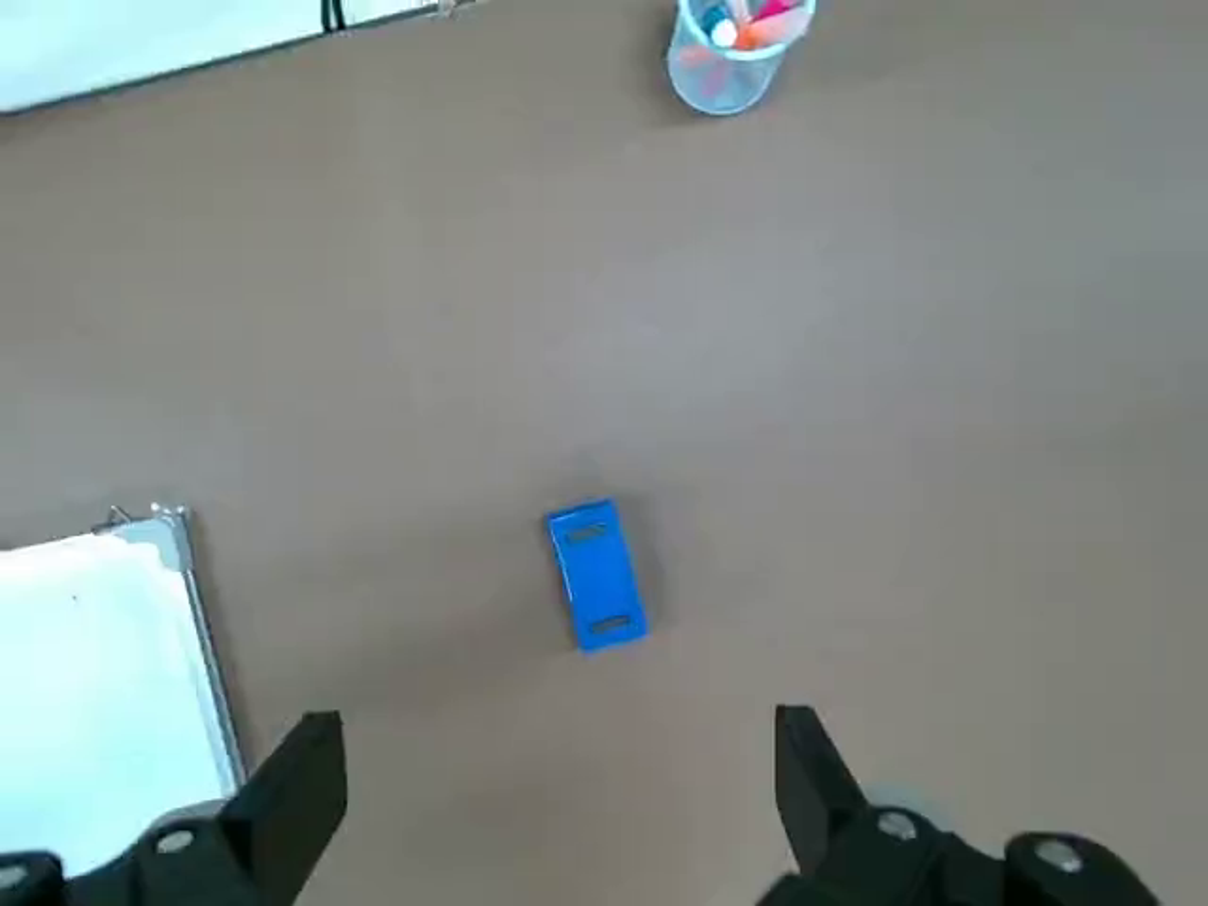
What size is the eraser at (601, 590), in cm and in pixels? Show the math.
Physical size ≈ 11.3 cm
Endpoints: (579, 504), (616, 647)
Apparent size = √((616 - 579)² + (647 - 504)²) = 148 px
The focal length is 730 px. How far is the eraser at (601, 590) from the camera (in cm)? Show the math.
Distance from the camera = focal length · physical size / apparent size = 730 · 11.3 / 148 = 55.7 cm
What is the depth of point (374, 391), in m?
0.577
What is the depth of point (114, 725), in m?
0.584
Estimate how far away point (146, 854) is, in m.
0.094
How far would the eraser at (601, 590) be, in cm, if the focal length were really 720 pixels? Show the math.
Distance from the camera = focal length · physical size / apparent size = 720 · 11.3 / 148 = 55.0 cm
